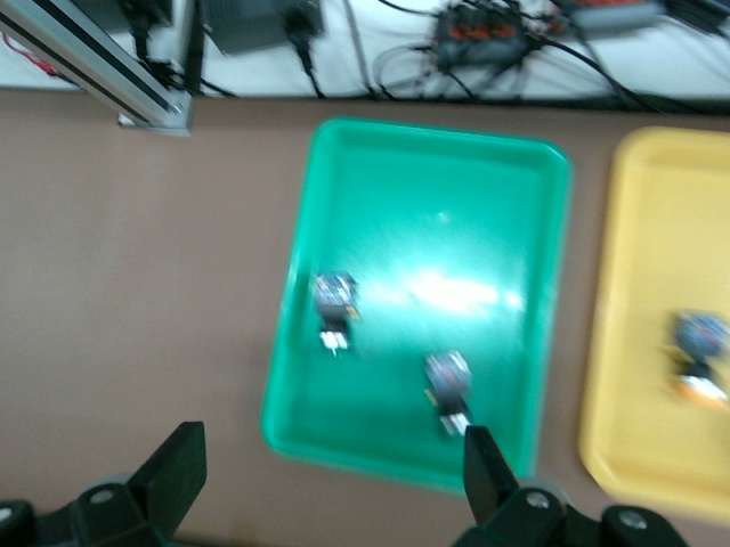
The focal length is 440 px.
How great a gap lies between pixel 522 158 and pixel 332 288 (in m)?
0.23

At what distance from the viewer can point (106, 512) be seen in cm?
10.0

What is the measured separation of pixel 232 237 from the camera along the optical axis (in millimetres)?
470

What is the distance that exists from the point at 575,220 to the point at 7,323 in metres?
0.62

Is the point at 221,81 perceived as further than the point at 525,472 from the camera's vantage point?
Yes

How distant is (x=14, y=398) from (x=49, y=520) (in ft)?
1.62

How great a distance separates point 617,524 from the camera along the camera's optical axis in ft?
0.31

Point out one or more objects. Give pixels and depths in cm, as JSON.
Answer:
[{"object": "yellow tray", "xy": [650, 228], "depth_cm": 42.0}]

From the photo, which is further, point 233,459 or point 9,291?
point 9,291

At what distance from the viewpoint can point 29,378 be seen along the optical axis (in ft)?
1.58

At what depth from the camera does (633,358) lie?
0.41 meters

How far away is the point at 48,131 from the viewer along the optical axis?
0.51 metres

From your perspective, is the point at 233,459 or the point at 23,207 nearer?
the point at 233,459

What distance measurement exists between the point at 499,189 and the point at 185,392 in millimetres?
384

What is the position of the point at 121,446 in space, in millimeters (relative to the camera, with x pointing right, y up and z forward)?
(-260, -180, 461)

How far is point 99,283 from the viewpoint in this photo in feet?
1.58

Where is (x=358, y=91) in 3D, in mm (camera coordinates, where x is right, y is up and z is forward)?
(-10, 196, 470)

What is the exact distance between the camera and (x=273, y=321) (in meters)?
0.46
